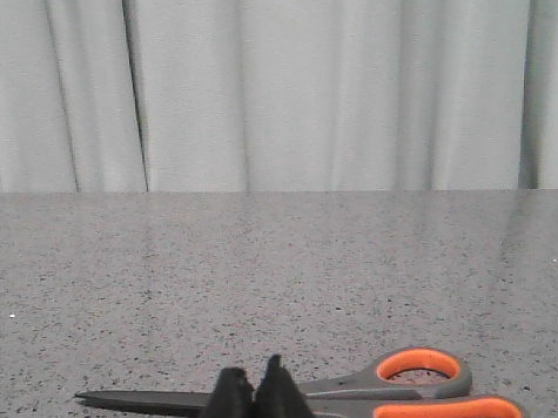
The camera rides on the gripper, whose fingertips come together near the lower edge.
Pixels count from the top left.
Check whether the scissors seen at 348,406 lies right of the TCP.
Yes

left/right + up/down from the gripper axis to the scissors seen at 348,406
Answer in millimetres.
44 to the right / 87 down

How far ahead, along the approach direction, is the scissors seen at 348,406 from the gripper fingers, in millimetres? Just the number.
119

